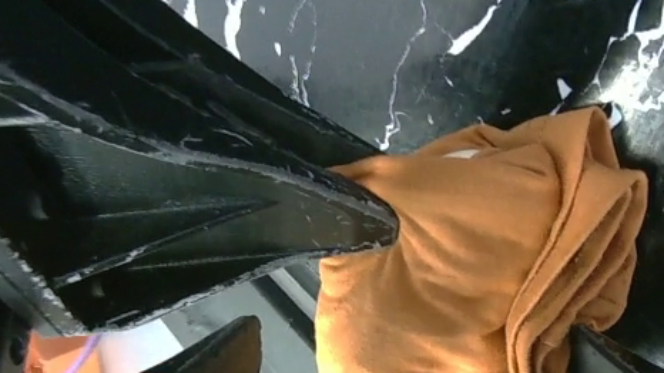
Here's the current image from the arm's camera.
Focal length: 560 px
fingertips to the brown cloth @ (443, 326): 11 mm
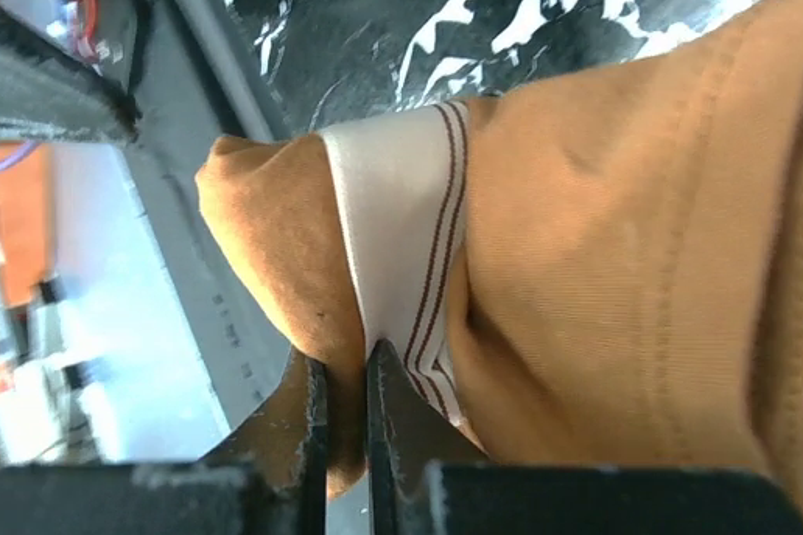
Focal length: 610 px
fingertips to the brown cloth @ (649, 291): 74 mm
